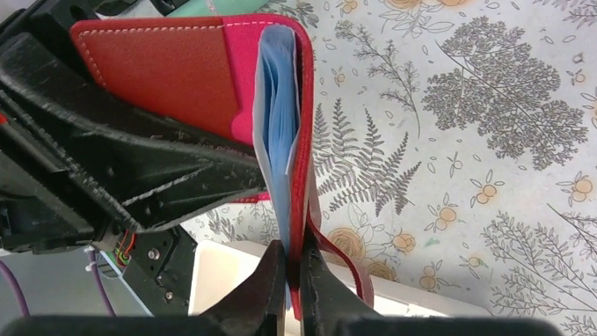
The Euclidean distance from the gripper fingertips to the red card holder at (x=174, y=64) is 83 millimetres.
